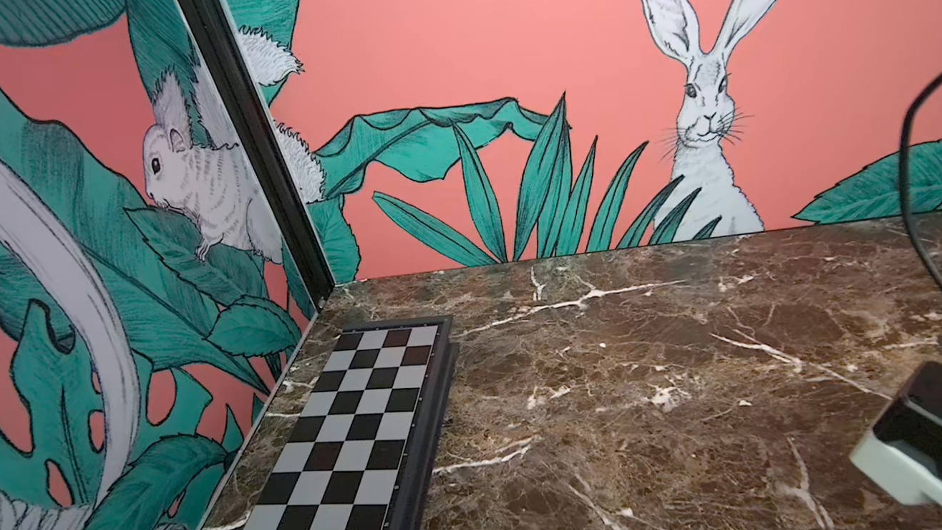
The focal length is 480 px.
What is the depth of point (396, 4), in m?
0.53
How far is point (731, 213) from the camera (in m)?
0.63
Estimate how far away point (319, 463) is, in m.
0.39
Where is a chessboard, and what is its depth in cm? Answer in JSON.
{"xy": [333, 523], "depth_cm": 34.9}
